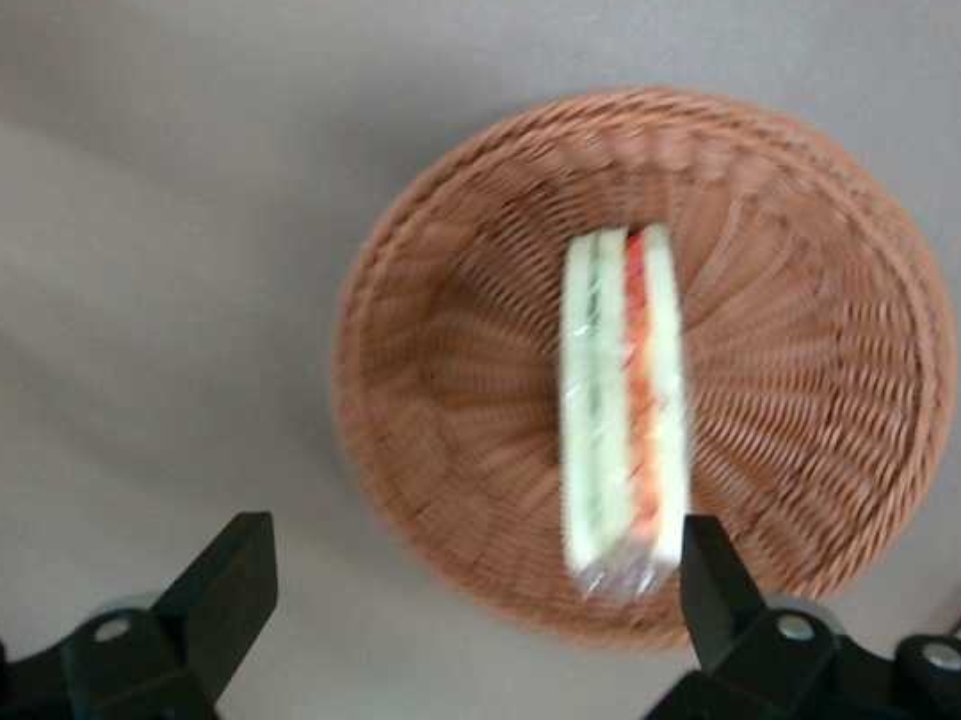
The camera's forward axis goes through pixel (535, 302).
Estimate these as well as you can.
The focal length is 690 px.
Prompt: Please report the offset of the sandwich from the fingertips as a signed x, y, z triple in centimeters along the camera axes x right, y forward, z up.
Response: (5.0, 12.5, 1.1)

